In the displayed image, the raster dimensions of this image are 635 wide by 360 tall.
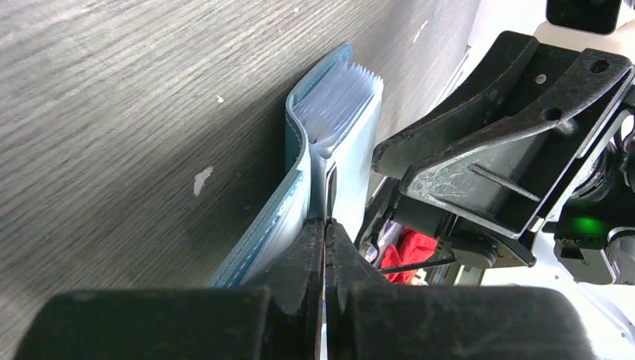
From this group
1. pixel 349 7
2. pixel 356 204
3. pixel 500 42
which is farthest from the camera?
pixel 500 42

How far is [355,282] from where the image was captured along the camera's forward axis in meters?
0.083

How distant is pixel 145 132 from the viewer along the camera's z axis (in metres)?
0.096

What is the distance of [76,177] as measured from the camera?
3.30 inches

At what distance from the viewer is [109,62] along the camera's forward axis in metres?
0.080

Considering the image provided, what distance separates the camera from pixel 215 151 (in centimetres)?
12.4

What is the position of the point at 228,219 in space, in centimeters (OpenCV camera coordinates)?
(-3.5, 1.6, 14.8)

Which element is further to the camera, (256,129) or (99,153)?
(256,129)

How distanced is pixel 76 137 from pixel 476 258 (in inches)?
14.05

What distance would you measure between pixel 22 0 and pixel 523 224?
8.14 inches

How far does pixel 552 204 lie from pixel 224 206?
162mm

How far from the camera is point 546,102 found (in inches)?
6.74

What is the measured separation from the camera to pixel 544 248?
36.2 cm

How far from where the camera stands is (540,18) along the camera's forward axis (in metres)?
0.504

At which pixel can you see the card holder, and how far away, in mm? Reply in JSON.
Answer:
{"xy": [295, 135], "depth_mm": 140}

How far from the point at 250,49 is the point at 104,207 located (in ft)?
0.206

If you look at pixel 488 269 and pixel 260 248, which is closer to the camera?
pixel 260 248

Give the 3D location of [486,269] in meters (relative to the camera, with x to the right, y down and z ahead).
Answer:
(0.169, 0.089, 0.368)
